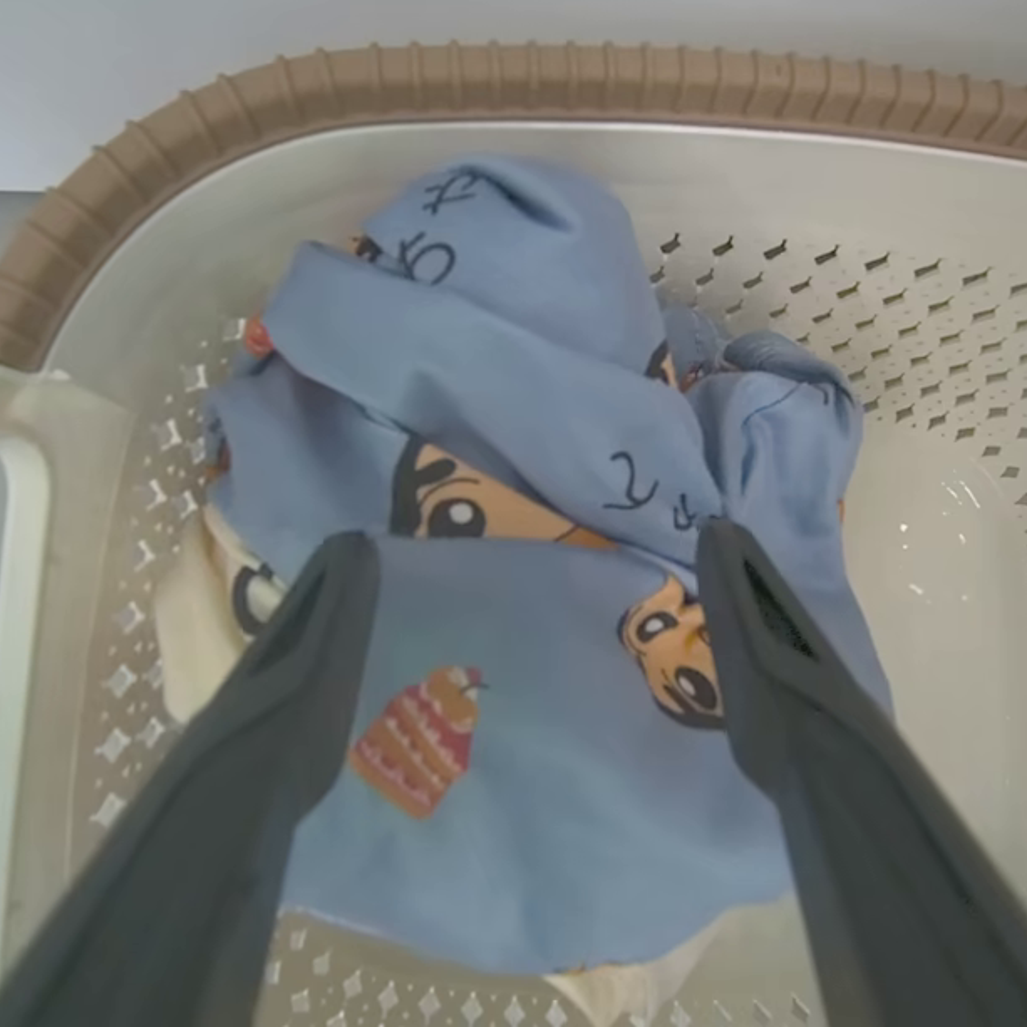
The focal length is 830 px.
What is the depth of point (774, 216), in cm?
17.4
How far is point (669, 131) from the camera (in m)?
0.146
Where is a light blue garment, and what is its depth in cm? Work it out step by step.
Position in the image: (464, 421)
Endpoints: (499, 159), (598, 963)
Apparent span = sqrt((598 - 499)^2 + (963 - 159)^2) = 810 px
Actual span: about 11.9 cm
Distance from the camera = focal length * actual span / apparent span = 830 * 11.9 / 810 = 12.2 cm
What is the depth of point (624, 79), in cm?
13.9
